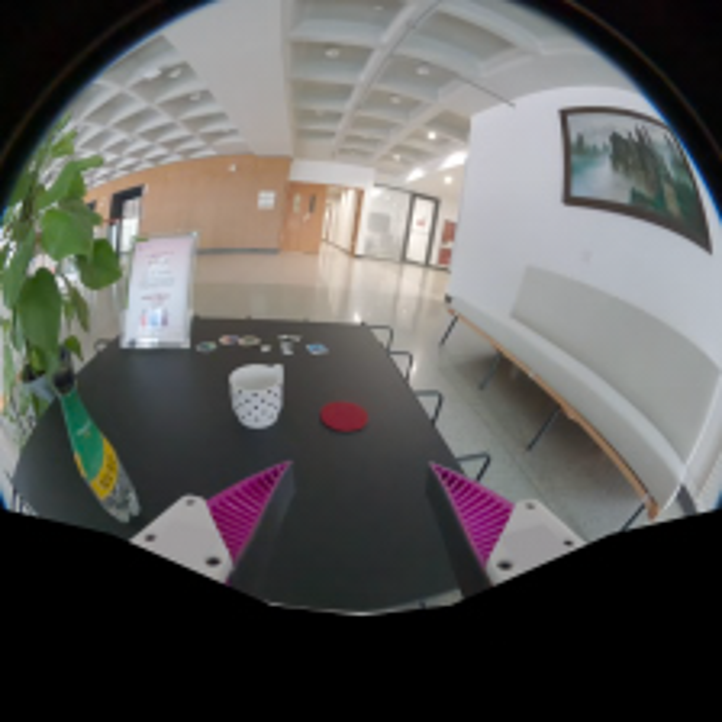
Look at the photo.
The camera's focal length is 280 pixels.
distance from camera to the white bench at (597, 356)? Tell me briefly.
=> I'd say 120.3 cm.
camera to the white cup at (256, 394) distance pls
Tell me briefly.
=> Somewhere near 41.2 cm.
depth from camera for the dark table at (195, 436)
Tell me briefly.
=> Looks like 39.4 cm.
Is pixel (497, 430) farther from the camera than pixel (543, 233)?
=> no
